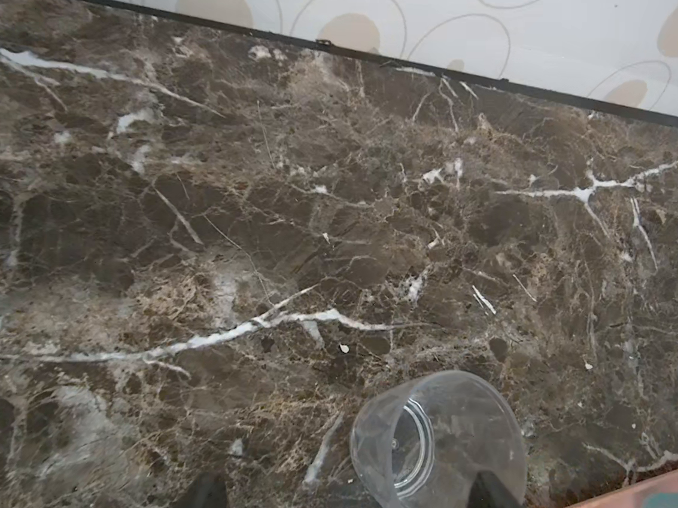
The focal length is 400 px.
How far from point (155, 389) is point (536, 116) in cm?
38.5

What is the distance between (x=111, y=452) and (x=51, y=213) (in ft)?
0.418

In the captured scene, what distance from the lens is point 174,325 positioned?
23.3 centimetres

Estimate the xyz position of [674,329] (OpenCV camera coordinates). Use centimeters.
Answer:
(30.8, 6.5, 36.1)

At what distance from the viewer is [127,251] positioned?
0.779 ft

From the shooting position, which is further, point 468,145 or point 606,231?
point 606,231

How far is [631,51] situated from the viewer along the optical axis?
0.405 metres

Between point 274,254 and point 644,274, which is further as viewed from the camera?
point 644,274

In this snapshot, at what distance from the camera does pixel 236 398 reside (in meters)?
0.231

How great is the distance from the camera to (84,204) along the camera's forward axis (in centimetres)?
23.8

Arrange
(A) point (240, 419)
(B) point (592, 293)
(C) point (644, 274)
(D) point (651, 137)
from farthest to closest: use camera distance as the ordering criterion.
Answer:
(D) point (651, 137) → (C) point (644, 274) → (B) point (592, 293) → (A) point (240, 419)

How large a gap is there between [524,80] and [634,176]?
0.145 meters

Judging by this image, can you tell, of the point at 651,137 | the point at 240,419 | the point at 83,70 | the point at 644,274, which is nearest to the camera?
the point at 240,419

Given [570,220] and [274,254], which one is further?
[570,220]

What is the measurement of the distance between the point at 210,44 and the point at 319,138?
99 millimetres

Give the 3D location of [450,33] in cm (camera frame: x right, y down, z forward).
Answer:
(10.1, -18.5, 36.6)

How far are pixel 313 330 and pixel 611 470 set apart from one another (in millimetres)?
250

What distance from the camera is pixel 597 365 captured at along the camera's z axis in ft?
1.049

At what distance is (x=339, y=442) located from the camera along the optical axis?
241mm

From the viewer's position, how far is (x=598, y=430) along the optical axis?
30.2cm

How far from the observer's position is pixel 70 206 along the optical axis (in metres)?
0.235

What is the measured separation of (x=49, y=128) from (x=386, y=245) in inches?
8.67

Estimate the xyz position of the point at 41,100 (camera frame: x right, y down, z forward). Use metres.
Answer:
(-0.178, -0.086, 0.248)
